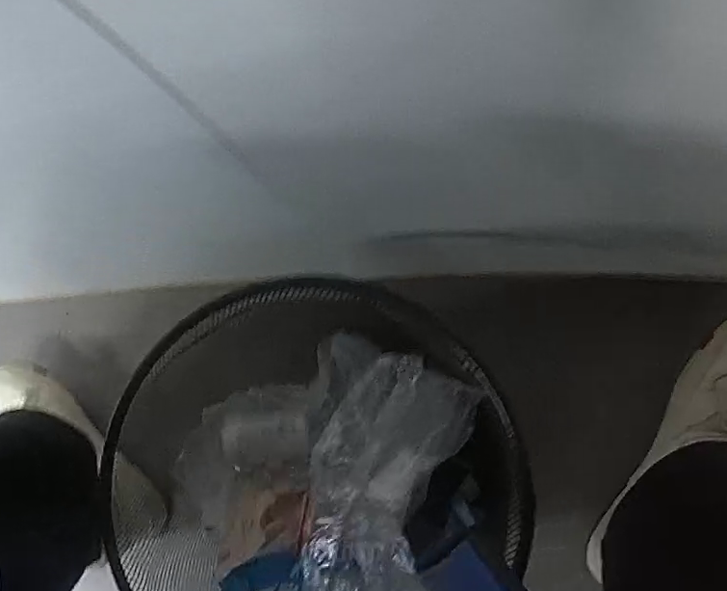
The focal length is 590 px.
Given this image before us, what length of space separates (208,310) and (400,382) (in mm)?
123

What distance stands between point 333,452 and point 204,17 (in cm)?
27.1

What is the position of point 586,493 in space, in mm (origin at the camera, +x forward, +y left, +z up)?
(524, -224, -177)

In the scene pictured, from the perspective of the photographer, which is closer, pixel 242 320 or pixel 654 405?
pixel 242 320

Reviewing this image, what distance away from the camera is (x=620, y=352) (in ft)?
1.78

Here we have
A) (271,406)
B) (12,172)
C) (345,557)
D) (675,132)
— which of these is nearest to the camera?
(675,132)

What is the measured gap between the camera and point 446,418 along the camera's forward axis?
0.33 meters

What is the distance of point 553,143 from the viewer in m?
0.27

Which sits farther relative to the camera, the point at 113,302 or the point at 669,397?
the point at 113,302

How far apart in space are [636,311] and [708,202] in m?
0.23

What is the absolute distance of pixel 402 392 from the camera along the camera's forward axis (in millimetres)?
346

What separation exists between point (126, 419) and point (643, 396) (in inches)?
18.34

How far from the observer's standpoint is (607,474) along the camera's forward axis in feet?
1.72

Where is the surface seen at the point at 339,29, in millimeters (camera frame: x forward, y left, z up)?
(190, 4, 91)

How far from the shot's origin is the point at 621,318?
548mm

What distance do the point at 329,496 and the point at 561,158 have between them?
249 millimetres

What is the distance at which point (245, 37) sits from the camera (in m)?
0.19

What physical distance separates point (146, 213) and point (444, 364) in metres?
0.21

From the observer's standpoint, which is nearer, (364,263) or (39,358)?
(364,263)

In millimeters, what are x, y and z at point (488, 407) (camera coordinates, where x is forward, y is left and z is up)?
(316, -70, -58)

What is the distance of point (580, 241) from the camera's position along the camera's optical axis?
1.450 ft

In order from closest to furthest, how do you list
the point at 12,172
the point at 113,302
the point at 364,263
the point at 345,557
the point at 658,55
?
1. the point at 658,55
2. the point at 12,172
3. the point at 345,557
4. the point at 364,263
5. the point at 113,302

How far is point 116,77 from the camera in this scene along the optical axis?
0.680 feet
